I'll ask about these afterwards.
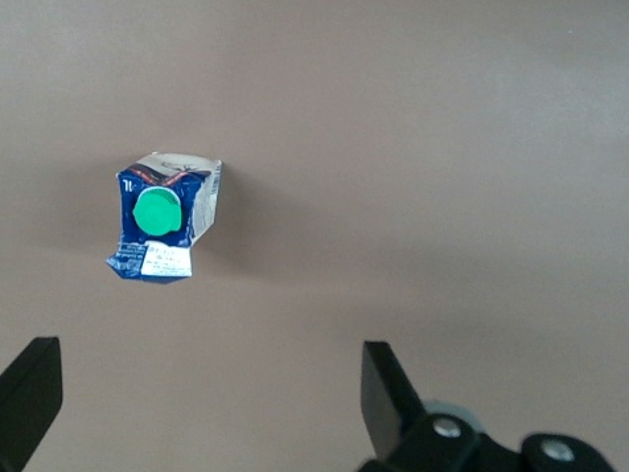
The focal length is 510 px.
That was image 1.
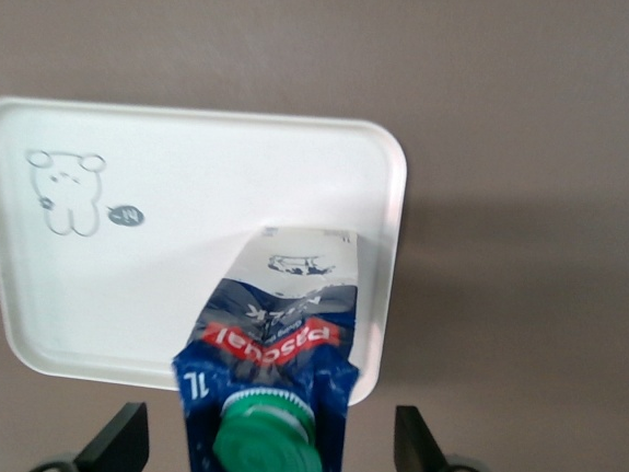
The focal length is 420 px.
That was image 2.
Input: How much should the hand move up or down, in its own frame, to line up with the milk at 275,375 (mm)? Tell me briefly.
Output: 23 millimeters up relative to the gripper axis.
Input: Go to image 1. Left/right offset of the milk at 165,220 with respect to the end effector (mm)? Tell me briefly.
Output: Roughly 46 millimeters left for the milk at 165,220.
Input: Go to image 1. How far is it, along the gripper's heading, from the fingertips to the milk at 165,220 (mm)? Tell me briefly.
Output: Around 195 millimeters to go.
